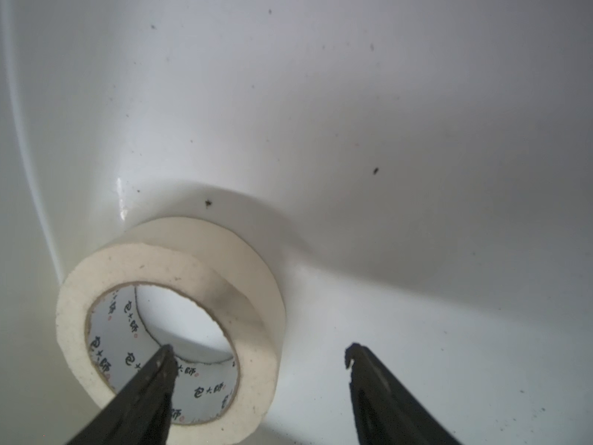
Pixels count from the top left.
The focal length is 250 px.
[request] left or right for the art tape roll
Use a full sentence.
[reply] With the gripper as reference, the art tape roll sits to the left.
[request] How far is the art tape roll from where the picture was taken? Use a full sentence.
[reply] From where the picture was taken, the art tape roll is about 10.4 centimeters away.
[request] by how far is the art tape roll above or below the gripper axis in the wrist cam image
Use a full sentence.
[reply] The tool-frame vertical offset from the gripper line to the art tape roll comes out to 2.9 centimeters up.
